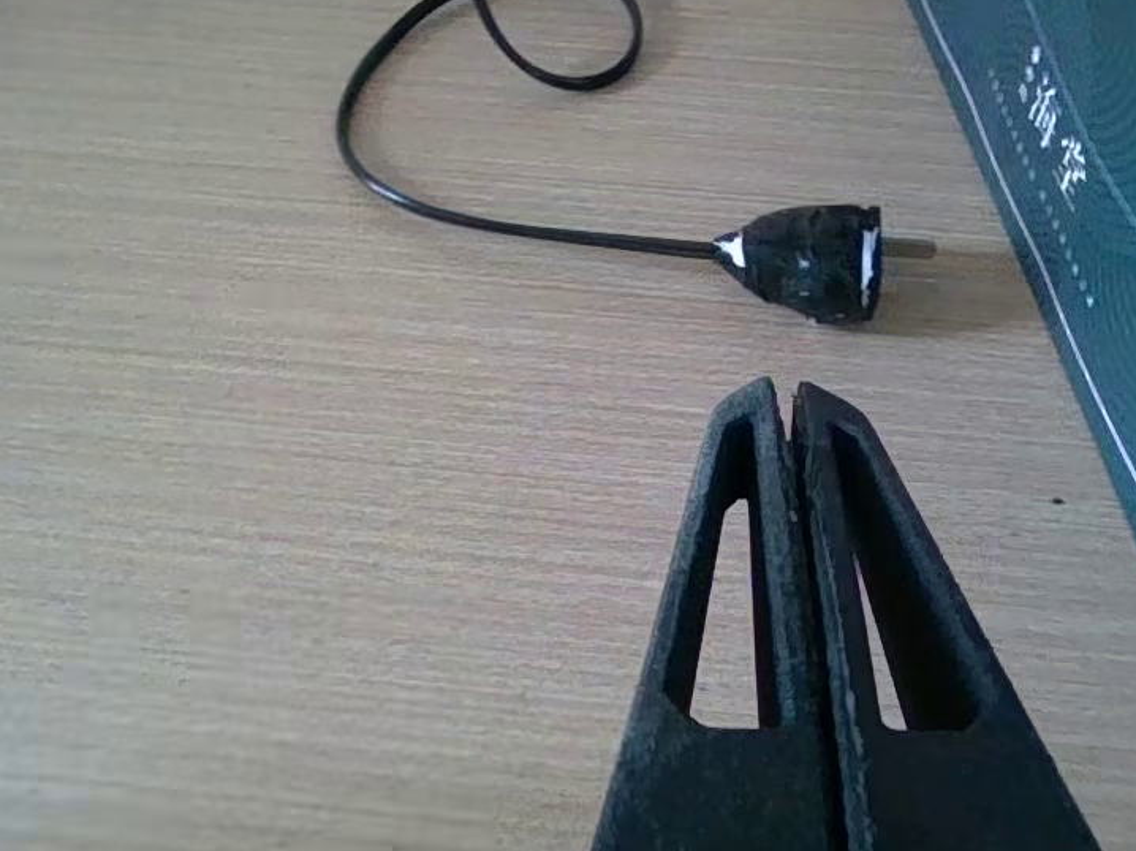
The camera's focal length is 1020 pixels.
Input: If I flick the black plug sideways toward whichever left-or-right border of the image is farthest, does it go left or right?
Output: Left.
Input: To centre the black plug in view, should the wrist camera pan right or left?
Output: Right.
